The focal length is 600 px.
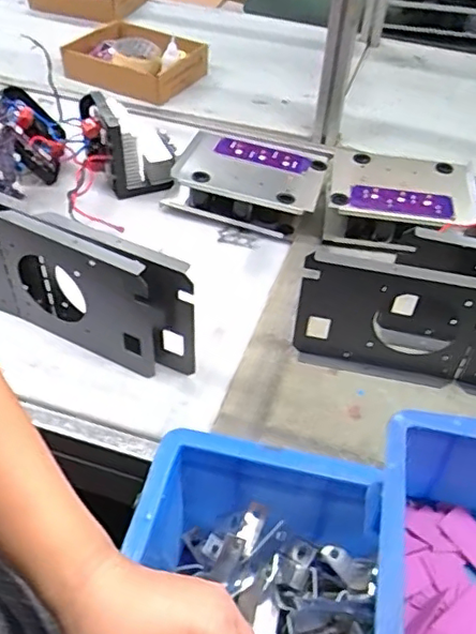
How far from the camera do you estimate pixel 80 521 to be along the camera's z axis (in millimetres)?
334

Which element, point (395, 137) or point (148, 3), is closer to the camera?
point (395, 137)

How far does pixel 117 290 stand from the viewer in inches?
22.97

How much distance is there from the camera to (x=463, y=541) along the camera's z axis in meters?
0.382

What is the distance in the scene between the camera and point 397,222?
30.92 inches

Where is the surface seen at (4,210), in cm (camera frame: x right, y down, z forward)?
(-22.9, -10.5, 60.1)

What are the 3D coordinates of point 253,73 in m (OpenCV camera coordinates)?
(0.032, -0.489, 1.206)

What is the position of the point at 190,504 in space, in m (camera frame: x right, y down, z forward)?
(-0.037, 0.147, 0.472)

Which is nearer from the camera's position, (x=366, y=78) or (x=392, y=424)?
(x=392, y=424)

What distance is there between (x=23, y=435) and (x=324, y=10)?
55.62 inches

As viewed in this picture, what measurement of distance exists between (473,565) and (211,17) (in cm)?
134.9

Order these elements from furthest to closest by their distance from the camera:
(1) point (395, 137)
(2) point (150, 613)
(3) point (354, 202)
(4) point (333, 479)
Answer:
(1) point (395, 137), (3) point (354, 202), (4) point (333, 479), (2) point (150, 613)

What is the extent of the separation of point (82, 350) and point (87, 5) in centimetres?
94.9

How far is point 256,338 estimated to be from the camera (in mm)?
703

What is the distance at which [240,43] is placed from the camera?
131.5cm

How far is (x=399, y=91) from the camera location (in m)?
1.172

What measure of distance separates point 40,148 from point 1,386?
615 millimetres

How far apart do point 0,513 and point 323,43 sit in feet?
3.854

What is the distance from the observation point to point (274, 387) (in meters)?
0.647

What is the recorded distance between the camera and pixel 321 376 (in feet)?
2.182

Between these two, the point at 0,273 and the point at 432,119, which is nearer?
the point at 0,273

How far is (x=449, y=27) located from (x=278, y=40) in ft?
1.324

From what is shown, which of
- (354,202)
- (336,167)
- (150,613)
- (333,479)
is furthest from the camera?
(336,167)
